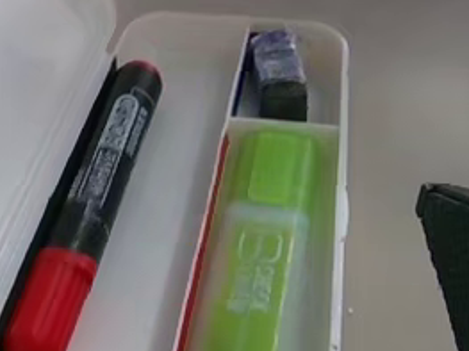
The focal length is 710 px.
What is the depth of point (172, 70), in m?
0.276
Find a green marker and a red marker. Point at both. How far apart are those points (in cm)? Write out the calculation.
Green marker: at (252, 282), depth ≈ 18.9 cm
Red marker: at (57, 285), depth ≈ 19.0 cm
Gap in the image plane ≈ 5.2 cm
Depth gap = 19.0 - 18.9 = 0.1 cm
Distance = sqrt(gap in the image plane^2 + depth gap^2) = sqrt(5.2^2 + 0.1^2) = 5.2 cm
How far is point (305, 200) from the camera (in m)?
0.210
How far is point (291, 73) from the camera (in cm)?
25.1
